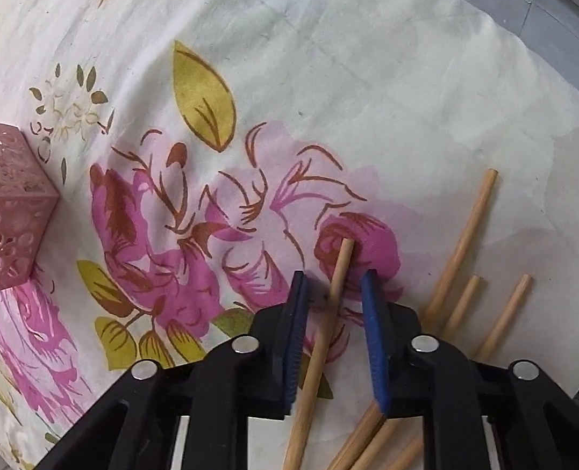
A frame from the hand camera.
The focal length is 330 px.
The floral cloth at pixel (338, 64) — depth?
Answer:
11.6 centimetres
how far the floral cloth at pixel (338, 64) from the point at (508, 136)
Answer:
7.5 centimetres
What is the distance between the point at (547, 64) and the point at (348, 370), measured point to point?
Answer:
16.6 centimetres
